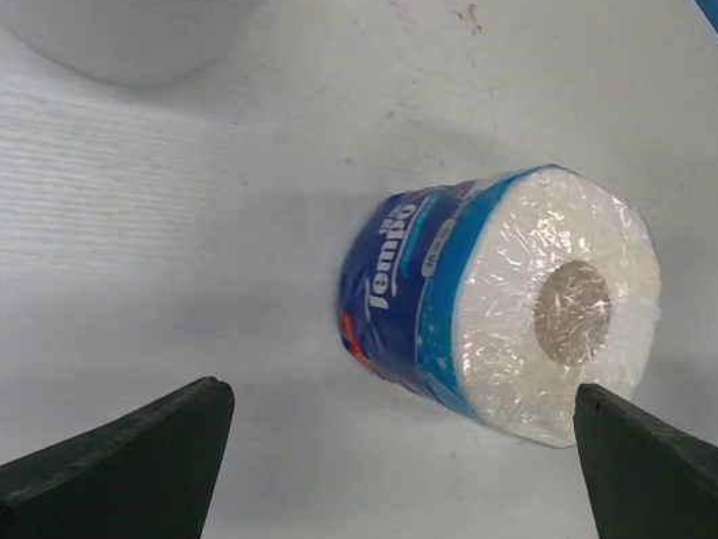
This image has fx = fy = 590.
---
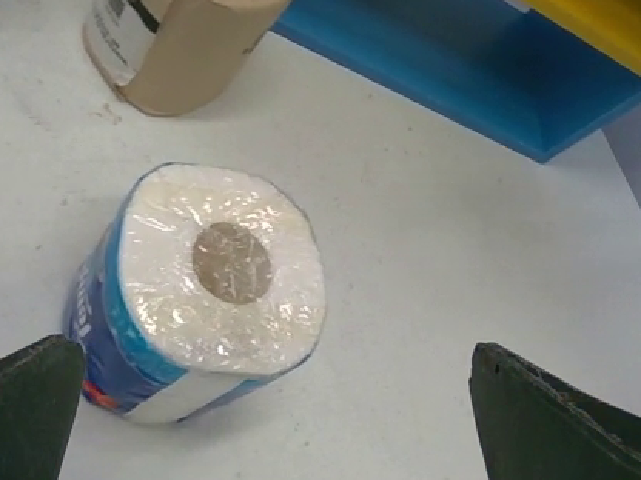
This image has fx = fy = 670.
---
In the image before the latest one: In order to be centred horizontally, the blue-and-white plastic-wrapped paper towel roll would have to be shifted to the left.
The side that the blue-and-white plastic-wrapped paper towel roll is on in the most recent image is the left.
